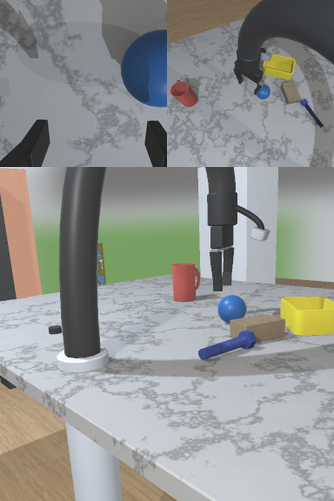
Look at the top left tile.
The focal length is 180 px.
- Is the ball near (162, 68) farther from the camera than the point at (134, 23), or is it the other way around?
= point at (134, 23)
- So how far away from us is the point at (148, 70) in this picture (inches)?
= 5.1
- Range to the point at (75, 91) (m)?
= 0.207
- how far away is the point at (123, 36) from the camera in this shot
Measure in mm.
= 181
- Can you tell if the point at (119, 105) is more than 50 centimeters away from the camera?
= no
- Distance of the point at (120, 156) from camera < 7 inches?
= no
